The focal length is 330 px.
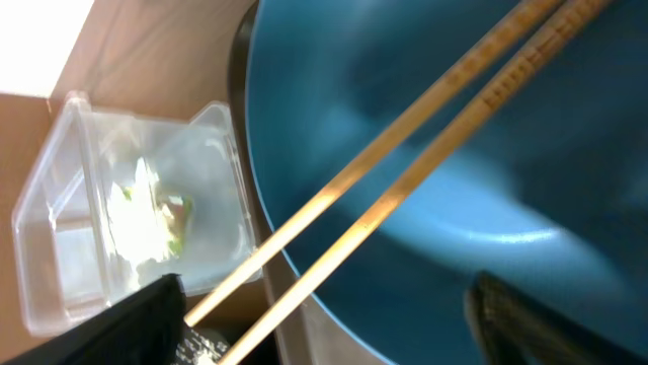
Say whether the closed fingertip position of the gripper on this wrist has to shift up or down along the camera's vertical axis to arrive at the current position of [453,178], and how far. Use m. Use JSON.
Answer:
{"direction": "up", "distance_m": 0.036}

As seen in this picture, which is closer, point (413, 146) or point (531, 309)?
point (531, 309)

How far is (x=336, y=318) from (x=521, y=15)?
134 mm

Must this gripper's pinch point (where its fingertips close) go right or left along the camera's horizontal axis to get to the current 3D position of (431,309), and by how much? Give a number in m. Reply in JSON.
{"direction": "right", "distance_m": 0.047}

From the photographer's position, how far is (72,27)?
52.0cm

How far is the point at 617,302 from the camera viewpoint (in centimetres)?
11.1

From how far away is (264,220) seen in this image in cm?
22.5

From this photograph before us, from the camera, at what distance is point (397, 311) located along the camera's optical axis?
14.1 cm

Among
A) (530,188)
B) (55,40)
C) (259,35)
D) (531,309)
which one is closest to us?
(531,309)

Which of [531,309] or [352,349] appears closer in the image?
[531,309]

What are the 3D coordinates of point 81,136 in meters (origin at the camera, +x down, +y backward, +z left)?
(-0.028, -0.203, 0.149)

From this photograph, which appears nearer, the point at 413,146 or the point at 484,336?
the point at 484,336

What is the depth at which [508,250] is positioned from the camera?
13.6 centimetres

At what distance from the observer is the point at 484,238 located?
5.60 inches

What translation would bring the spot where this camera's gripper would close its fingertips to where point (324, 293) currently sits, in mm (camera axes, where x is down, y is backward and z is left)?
(15, -51, -2)

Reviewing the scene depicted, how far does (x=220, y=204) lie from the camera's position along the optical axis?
0.892 ft

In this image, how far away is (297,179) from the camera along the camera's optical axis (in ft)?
0.566

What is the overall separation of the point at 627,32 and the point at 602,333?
0.101 meters

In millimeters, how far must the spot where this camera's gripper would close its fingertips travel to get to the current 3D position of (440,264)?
79

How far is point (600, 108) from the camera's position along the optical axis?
116 millimetres

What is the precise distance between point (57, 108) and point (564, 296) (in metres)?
0.844

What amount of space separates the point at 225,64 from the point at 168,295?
222 millimetres

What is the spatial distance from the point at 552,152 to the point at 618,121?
0.070ft

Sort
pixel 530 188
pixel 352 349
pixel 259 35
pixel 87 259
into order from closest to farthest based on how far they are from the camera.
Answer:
pixel 530 188 → pixel 259 35 → pixel 352 349 → pixel 87 259

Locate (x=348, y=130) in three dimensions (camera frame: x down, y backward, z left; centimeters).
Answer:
(-2.7, -17.7, -1.5)

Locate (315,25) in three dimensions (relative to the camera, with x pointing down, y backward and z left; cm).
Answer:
(-7.7, -16.3, 0.3)

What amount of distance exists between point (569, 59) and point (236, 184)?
0.697 feet
